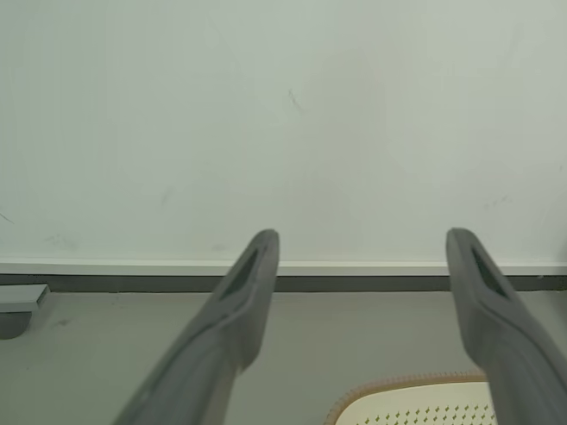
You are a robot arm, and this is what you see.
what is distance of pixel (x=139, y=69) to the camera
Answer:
That's 0.568 m.
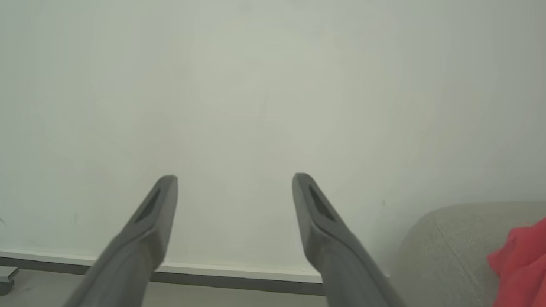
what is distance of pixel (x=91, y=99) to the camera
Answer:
That's 0.551 m.
